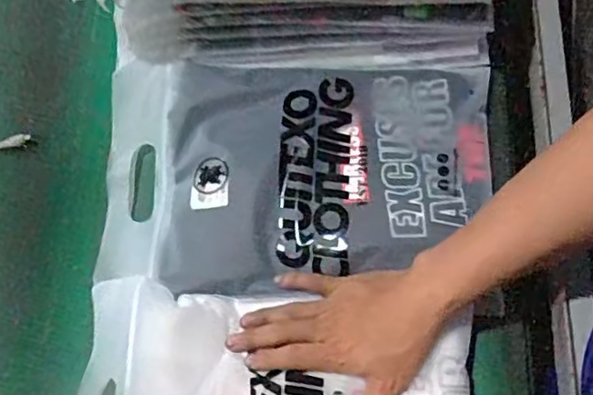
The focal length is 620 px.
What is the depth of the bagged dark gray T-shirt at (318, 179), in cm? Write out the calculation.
Endpoints: (107, 176), (491, 184)
True size ≈ 35.8 cm
Size in pixels = √((491 − 107)² + (184 − 176)²) = 384 px
Depth = focal length × true size / size in pixels = 620 × 35.8 / 384 = 57.8 cm
